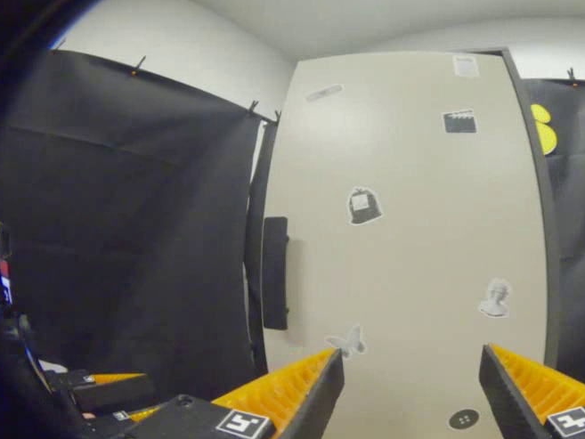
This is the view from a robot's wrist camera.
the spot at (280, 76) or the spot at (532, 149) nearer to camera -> spot at (532, 149)
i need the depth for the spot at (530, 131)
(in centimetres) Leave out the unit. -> 25.9
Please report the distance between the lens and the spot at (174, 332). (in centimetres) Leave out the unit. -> 81.2
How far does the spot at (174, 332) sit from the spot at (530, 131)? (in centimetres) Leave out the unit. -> 104.7
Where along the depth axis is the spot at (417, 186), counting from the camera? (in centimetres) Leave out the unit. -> 31.8
